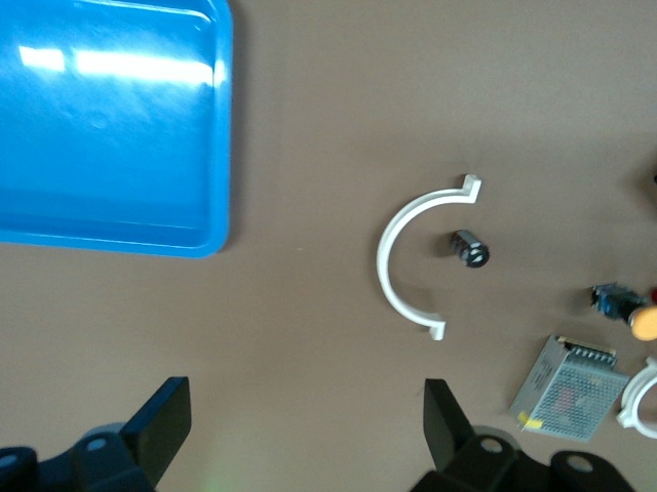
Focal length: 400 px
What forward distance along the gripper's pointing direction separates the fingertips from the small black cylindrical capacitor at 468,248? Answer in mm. Approximately 258 millimeters.
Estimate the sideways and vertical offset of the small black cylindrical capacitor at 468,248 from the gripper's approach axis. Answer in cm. It's 15.3 centimeters right and 4.2 centimeters up in the gripper's frame.
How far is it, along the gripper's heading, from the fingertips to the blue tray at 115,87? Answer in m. Still 0.245 meters.
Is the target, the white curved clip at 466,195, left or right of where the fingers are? Pretty sure it's right.
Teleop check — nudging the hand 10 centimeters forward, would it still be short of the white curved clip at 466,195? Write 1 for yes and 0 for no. 1
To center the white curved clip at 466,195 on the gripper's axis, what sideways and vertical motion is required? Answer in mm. To center the white curved clip at 466,195 on the tool axis, the gripper moves 153 millimeters right and 98 millimeters up.
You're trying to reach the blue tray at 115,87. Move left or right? Looks like left.
